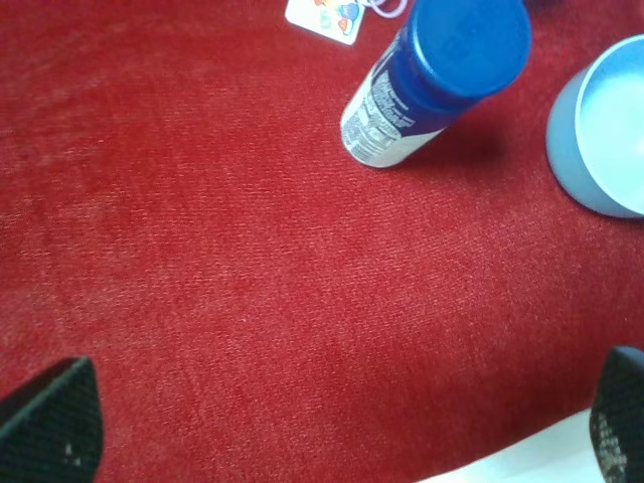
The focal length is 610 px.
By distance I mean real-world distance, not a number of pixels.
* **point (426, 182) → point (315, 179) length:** 8 cm
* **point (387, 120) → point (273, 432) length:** 21 cm
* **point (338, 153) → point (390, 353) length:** 14 cm
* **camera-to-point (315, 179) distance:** 40 cm
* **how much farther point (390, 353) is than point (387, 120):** 10 cm
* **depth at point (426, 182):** 41 cm
